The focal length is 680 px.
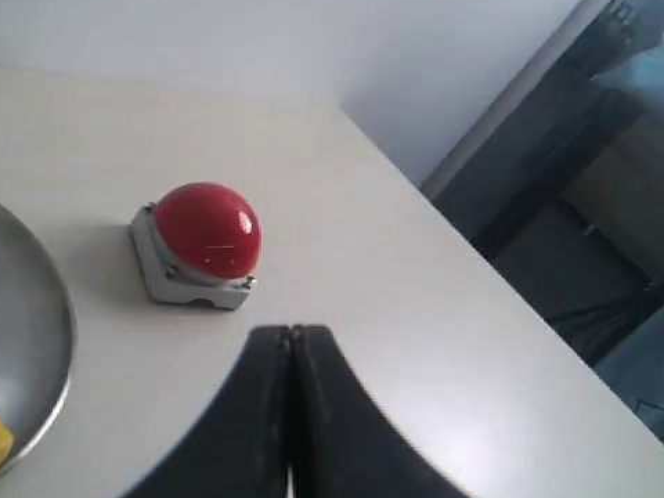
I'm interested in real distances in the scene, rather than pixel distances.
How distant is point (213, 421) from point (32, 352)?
1.178ft

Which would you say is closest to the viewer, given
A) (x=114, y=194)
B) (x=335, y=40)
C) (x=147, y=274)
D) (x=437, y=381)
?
(x=147, y=274)

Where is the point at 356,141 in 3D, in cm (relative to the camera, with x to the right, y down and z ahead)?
(3.4, -15.2, 95.8)

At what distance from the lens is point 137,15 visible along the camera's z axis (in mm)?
638

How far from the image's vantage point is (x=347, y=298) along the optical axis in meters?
0.654

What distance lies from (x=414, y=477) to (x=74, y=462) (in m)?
0.348

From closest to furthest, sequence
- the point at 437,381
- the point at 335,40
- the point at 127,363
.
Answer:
the point at 127,363
the point at 437,381
the point at 335,40

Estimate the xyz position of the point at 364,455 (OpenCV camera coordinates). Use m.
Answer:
(0.004, 0.023, 0.079)

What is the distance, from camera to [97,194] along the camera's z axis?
0.543 meters

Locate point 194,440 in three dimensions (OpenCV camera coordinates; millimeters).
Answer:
(-16, 22, 81)

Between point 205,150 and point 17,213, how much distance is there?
251 millimetres

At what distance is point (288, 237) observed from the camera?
66.9 cm

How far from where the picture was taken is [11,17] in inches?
21.71

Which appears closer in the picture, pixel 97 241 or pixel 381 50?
pixel 97 241

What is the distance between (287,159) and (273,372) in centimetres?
70.5

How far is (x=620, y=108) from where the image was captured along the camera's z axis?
208.7 centimetres

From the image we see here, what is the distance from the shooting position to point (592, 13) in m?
1.262

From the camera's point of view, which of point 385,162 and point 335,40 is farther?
point 385,162

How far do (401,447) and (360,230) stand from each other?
68.8 cm

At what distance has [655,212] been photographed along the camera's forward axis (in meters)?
3.105

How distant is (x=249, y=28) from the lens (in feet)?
2.476

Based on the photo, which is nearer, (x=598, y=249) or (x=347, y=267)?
(x=347, y=267)

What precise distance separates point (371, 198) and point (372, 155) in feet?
0.429
